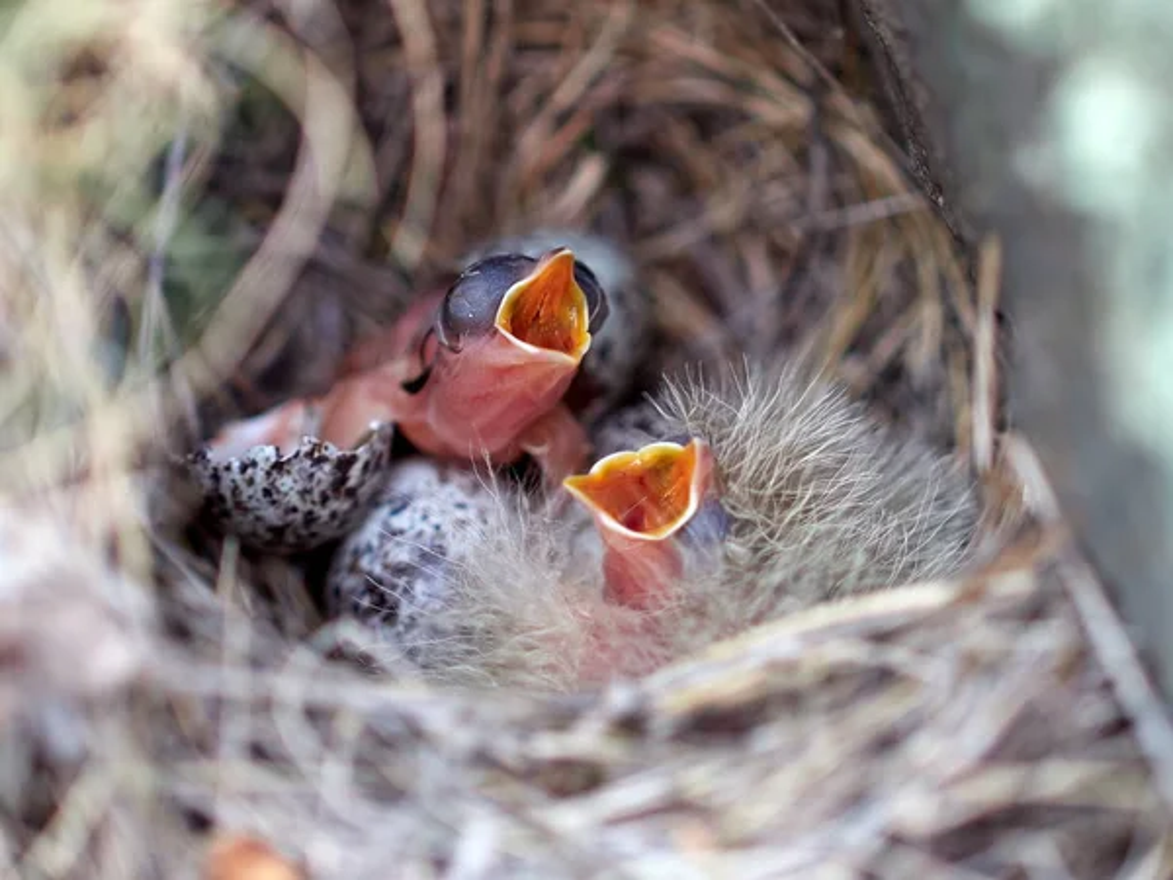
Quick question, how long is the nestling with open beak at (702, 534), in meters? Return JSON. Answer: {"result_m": 0.047}
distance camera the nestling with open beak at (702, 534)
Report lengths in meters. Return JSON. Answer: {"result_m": 0.157}
